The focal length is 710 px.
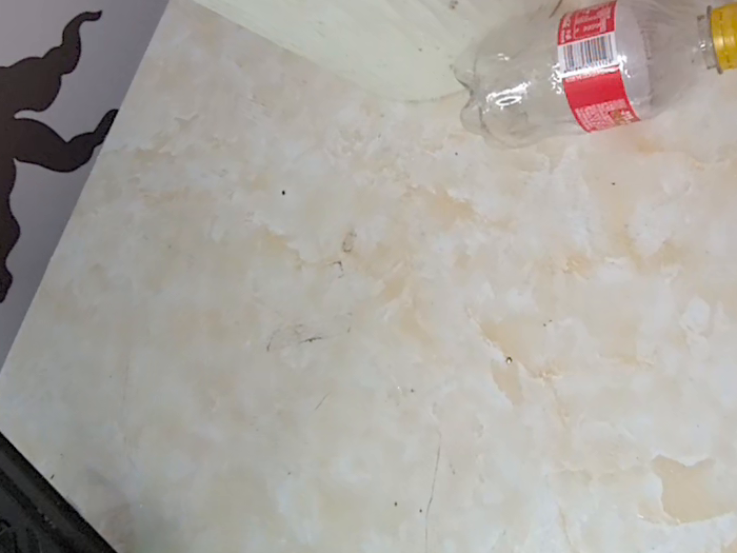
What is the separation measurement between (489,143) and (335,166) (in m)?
0.138

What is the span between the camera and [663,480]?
1.096 feet

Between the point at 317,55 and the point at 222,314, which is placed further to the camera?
the point at 222,314

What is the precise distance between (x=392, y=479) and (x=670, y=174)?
23.1cm

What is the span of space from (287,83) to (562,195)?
248mm

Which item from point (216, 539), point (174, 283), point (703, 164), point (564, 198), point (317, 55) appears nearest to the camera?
point (703, 164)

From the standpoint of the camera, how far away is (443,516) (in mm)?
413

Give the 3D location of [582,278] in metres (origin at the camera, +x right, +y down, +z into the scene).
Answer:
(0.118, 0.001, 0.379)

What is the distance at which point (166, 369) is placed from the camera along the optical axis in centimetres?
57.8

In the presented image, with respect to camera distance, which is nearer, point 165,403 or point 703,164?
point 703,164

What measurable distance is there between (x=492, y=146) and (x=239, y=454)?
25.2cm

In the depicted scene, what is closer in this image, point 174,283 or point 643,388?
point 643,388

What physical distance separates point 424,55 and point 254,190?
0.193 m

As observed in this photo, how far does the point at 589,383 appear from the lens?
367 millimetres

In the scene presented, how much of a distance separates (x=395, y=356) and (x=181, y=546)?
0.194 meters

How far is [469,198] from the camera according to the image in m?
0.437

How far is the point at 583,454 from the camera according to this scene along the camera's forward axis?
0.364m

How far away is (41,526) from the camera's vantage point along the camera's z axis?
623 millimetres

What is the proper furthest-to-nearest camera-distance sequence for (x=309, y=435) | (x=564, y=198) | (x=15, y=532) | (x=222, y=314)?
(x=15, y=532), (x=222, y=314), (x=309, y=435), (x=564, y=198)

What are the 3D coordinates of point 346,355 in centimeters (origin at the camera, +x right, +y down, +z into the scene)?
(-0.8, 4.5, 47.7)

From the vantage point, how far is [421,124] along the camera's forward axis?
0.471 m

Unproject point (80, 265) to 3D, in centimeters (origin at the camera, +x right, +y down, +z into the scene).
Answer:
(-21.7, -1.2, 66.6)

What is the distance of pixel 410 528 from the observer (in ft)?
1.395
